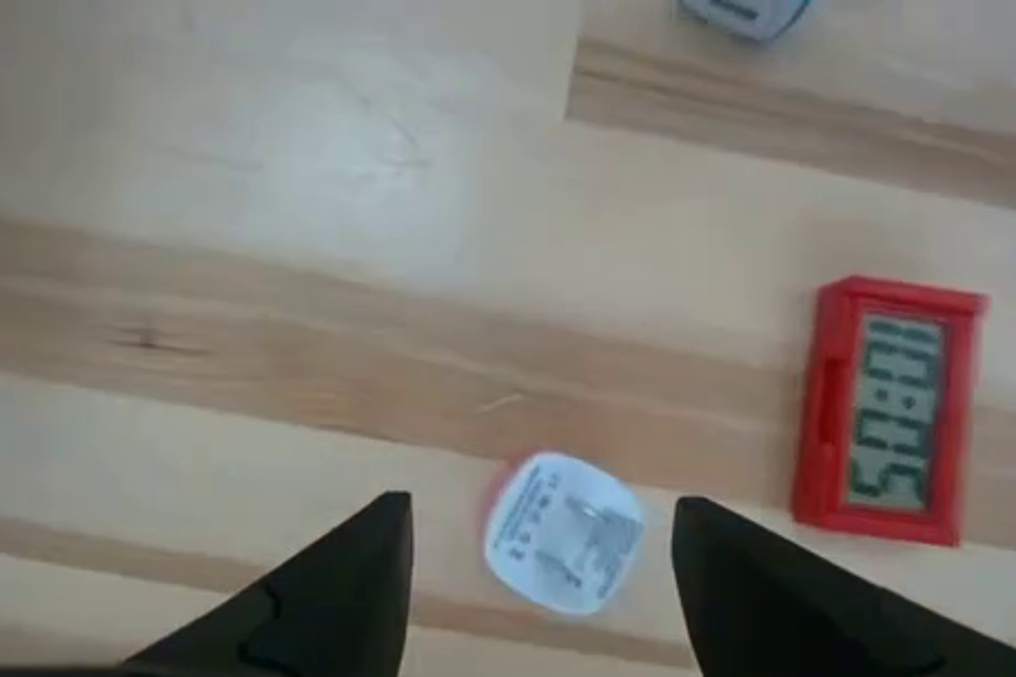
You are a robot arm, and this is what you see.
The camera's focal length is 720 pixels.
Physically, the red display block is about sixty-two millimetres in length.
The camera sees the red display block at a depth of one hundred seventy-four millimetres.
